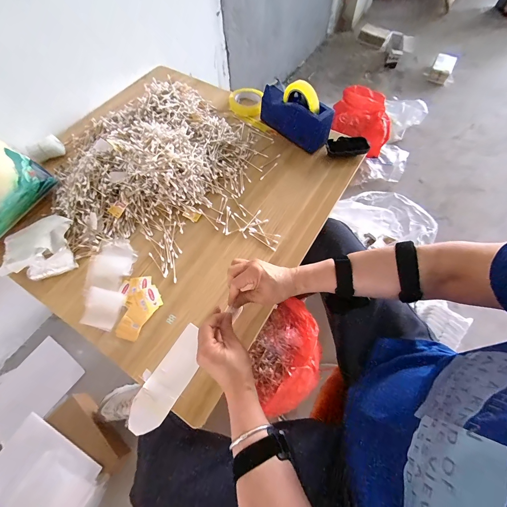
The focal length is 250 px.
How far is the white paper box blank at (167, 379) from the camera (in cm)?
46.9
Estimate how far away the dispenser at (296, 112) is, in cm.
71.1
